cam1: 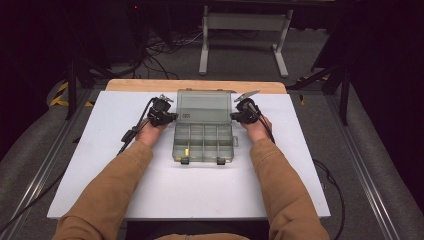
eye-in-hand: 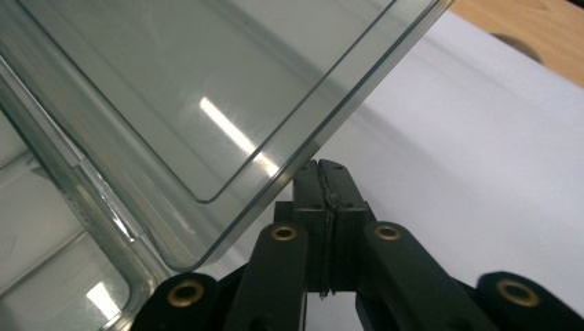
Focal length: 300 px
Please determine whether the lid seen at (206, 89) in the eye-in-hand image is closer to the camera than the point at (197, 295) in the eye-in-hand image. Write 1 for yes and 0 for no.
0

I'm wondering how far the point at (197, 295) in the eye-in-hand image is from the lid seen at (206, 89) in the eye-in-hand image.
Approx. 9 centimetres.

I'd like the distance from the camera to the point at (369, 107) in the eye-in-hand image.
Approx. 14 centimetres.

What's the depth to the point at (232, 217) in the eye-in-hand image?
Approx. 10 centimetres.

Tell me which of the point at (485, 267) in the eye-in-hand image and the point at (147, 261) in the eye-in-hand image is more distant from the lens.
The point at (485, 267) in the eye-in-hand image.

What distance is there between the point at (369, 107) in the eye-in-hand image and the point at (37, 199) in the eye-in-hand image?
Approx. 13 centimetres.

